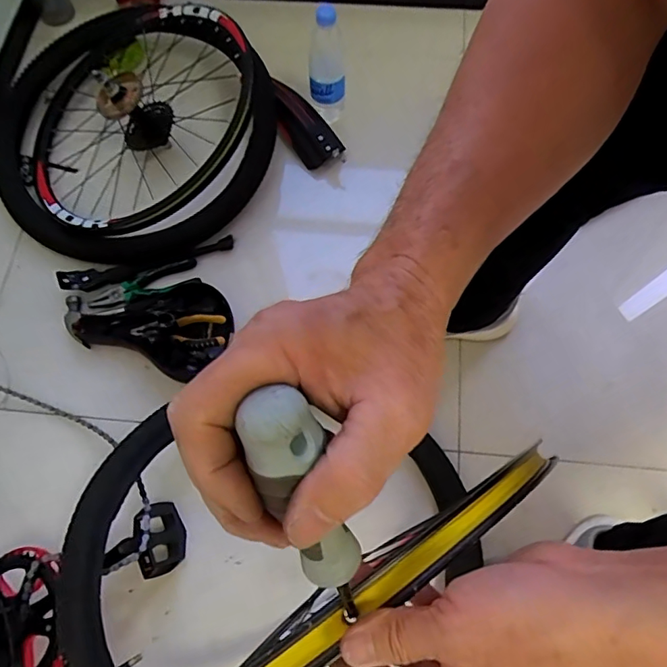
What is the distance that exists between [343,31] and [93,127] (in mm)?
458

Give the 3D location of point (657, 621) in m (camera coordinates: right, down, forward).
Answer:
(0.141, 0.126, 0.212)

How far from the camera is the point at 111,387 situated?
0.784m

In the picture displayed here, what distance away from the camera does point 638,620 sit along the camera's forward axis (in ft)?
0.702

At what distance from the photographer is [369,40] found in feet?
2.870

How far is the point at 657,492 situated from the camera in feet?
2.369

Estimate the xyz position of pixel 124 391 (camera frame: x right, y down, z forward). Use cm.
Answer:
(-33.2, 9.2, 78.2)

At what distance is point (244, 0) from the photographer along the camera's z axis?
0.956m

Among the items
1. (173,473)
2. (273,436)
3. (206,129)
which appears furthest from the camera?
(206,129)

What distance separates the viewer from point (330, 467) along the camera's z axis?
0.173 m

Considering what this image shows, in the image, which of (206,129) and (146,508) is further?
(206,129)

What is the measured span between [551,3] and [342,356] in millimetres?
206

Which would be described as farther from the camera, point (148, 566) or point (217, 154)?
point (217, 154)

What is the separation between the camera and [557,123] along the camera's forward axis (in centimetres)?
25.5

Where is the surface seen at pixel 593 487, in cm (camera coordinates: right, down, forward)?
(38.8, 23.0, 73.4)

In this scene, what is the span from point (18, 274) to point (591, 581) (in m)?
0.923

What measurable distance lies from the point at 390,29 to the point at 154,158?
47.7 cm

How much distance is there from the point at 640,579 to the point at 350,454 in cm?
16.5

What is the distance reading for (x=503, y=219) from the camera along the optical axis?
10.11 inches

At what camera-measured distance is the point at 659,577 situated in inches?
9.01

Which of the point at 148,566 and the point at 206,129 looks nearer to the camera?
the point at 148,566

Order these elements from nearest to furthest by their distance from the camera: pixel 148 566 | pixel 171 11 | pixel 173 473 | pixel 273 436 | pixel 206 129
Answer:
1. pixel 273 436
2. pixel 148 566
3. pixel 173 473
4. pixel 206 129
5. pixel 171 11

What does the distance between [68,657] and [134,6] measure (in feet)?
3.420
